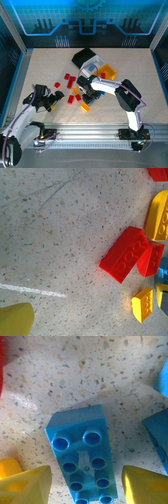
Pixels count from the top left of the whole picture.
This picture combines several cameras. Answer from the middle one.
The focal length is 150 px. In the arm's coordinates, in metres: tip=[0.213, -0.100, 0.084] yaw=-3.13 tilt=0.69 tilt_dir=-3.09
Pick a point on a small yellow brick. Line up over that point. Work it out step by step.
Small yellow brick: at (143, 304)
Where the gripper would land: (57, 267)
Error right in the image ≈ 0.122 m
Error up in the image ≈ -0.102 m
Image right, in the arm's axes = (cos(yaw), sin(yaw)) = (cos(-3.13), sin(-3.13)) = (-1.000, -0.012)
Image up, in the arm's axes = (-sin(yaw), cos(yaw)) = (0.012, -1.000)
Move = error right · image right + error up · image up = 0.122 · (-1.000, -0.012) + (-0.102) · (0.012, -1.000) = (-0.123, 0.101) m
New position = tip + move = (0.213, -0.100) + (-0.123, 0.101) = (0.090, 0.001) m
Length of the move = √((-0.123)² + 0.101²) = 0.159 m
Lined up before moving (within 0.02 m)? 0.159 ≥ 0.02, so no
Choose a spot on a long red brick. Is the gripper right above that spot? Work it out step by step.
Long red brick: at (124, 254)
Where the gripper would land: (57, 267)
Error right in the image ≈ 0.070 m
Error up in the image ≈ 0.002 m
Image right, in the arm's axes = (cos(yaw), sin(yaw)) = (cos(-3.13), sin(-3.13)) = (-1.000, -0.012)
Image up, in the arm's axes = (-sin(yaw), cos(yaw)) = (0.012, -1.000)
Move = error right · image right + error up · image up = 0.070 · (-1.000, -0.012) + 0.002 · (0.012, -1.000) = (-0.070, -0.003) m
New position = tip + move = (0.213, -0.100) + (-0.070, -0.003) = (0.143, -0.103) m
Length of the move = √((-0.070)² + (-0.003)²) = 0.070 m
Lined up (within 0.02 m)? 0.070 ≥ 0.02, so no
